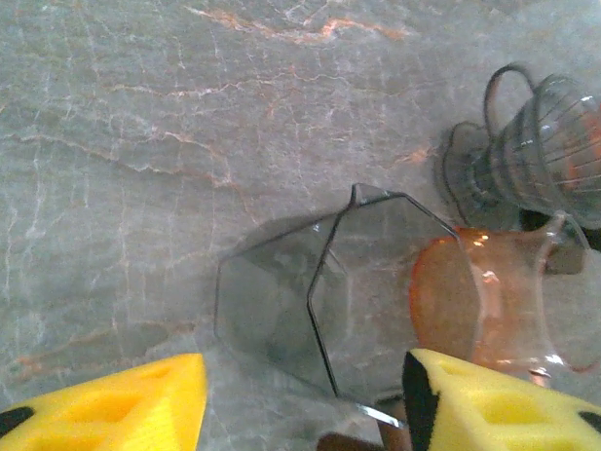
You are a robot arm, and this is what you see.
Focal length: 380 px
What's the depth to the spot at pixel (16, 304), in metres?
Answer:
about 0.160 metres
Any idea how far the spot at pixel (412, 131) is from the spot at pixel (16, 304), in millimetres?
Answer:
about 270 millimetres
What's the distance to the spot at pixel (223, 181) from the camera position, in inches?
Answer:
about 8.4 inches
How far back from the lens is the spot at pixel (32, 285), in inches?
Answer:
about 6.4 inches
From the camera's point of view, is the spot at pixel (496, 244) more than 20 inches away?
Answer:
no
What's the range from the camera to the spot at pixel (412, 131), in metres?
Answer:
about 0.296 metres
